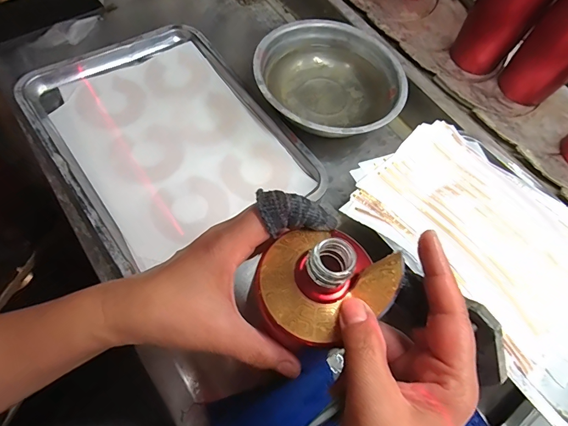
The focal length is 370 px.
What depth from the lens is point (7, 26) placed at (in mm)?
539

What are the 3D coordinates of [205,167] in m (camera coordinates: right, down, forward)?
(-0.096, -0.056, 0.454)

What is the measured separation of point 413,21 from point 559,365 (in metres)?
0.531

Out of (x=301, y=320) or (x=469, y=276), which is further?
(x=469, y=276)

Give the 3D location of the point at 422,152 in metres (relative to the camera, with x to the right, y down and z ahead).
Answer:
(0.160, -0.070, 0.433)

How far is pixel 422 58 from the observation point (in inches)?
22.07

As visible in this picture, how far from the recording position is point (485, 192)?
0.426 meters

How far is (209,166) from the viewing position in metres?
0.455

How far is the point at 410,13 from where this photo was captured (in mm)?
621

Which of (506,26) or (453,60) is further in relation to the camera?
(453,60)

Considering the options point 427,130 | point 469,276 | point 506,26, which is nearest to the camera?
point 469,276

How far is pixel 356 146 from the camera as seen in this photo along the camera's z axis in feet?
1.644

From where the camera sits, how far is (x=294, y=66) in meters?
0.533

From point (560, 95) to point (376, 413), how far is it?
600 mm

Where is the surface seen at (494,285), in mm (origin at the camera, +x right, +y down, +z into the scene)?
(214, 74, 380)

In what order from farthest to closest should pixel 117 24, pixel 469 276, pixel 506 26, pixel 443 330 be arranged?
1. pixel 117 24
2. pixel 506 26
3. pixel 469 276
4. pixel 443 330

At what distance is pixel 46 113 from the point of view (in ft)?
1.520

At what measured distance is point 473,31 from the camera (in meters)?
0.534

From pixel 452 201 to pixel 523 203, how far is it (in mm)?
81

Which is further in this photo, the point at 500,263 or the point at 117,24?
the point at 117,24

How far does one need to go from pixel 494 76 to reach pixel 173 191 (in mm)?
505

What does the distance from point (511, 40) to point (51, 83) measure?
24.36 inches

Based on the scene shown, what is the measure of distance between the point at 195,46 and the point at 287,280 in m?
0.439
